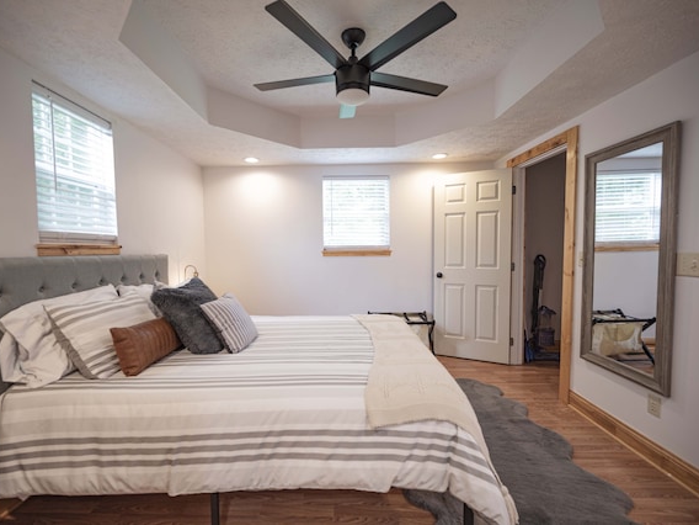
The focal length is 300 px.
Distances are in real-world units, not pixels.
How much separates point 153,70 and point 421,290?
123 inches

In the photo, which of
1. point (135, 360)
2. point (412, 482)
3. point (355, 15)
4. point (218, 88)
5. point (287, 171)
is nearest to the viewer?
point (412, 482)

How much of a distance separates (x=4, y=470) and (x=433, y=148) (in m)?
3.51

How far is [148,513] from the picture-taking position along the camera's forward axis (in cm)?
138

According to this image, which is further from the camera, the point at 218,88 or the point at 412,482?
the point at 218,88

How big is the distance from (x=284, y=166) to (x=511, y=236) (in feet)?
8.54

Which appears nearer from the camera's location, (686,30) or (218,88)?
(686,30)

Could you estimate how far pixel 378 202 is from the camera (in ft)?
11.8

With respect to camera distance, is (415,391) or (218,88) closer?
(415,391)

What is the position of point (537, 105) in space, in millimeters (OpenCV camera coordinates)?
(1312, -1102, 2166)

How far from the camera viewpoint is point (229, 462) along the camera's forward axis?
115 cm

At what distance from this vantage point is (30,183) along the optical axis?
5.07 ft

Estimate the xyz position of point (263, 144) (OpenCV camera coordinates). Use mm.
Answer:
(-802, -1094, 2771)

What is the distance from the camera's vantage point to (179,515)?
1381mm

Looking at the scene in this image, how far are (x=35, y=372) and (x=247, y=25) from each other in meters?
2.05

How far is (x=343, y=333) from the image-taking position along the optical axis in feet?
6.73

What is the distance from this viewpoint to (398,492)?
5.10 ft

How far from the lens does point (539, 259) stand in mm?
3581

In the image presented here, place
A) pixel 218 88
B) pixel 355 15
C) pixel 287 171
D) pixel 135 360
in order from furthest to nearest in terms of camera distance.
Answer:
pixel 287 171 → pixel 218 88 → pixel 355 15 → pixel 135 360

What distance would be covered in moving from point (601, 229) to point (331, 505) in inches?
97.1

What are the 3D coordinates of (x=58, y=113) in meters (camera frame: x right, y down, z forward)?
(-1.74, -0.89, 1.73)

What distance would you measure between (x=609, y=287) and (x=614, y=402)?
76 cm

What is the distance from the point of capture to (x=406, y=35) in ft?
4.60
